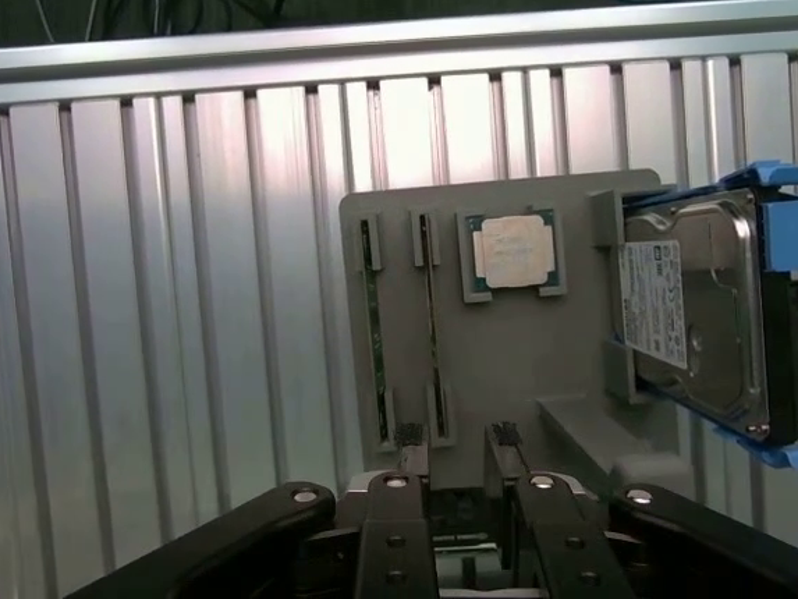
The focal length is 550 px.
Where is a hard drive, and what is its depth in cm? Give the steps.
Pixel: (715, 321)
Edges: (708, 194), (722, 425)
Size in the image = √((722 - 708)² + (425 - 194)²) = 231 px
Real size ≈ 10.0 cm
Depth = focal length · real size / size in the image = 550 · 10.0 / 231 = 23.8 cm
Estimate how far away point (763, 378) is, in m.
0.209
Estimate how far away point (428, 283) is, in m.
0.343
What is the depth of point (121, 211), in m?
0.351
